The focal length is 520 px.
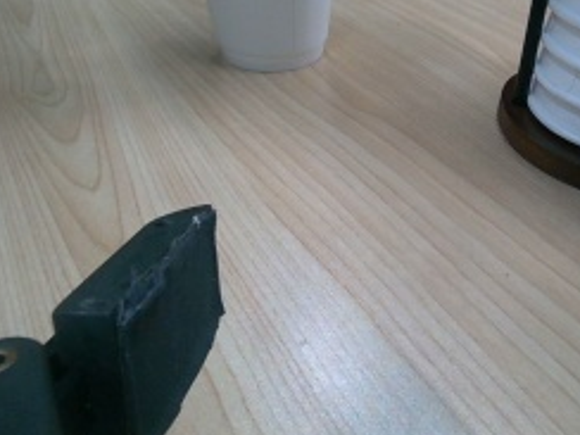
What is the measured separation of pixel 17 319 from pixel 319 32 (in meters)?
0.197

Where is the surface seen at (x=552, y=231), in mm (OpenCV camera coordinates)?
(97, 5, 179)

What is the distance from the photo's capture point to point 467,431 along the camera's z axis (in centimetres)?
12.9

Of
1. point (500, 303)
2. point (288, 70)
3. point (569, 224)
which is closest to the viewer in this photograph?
point (500, 303)

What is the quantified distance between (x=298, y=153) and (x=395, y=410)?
0.402 ft

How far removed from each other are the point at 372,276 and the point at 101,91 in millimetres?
183

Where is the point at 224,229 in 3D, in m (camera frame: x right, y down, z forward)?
(-0.023, 0.004, 0.193)

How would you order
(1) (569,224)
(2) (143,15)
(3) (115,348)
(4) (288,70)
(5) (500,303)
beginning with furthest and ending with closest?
(2) (143,15)
(4) (288,70)
(1) (569,224)
(5) (500,303)
(3) (115,348)

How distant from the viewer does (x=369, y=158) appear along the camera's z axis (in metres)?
0.221

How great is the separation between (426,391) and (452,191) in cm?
8.9

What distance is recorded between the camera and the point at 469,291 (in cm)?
16.2

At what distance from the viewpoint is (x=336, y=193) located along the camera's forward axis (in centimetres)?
20.4

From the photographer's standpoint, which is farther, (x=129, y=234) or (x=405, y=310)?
(x=129, y=234)

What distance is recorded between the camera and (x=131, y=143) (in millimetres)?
239

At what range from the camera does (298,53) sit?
0.281 metres

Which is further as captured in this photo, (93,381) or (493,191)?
(493,191)

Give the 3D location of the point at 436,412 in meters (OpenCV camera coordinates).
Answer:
(0.039, 0.052, 0.134)

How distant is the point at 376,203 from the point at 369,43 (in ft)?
0.493

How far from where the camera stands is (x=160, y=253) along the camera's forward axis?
3.11 inches

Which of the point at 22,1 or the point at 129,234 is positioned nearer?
the point at 129,234

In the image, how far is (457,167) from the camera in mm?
212

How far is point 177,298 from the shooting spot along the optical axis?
0.262 feet

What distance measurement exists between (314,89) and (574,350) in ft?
0.589
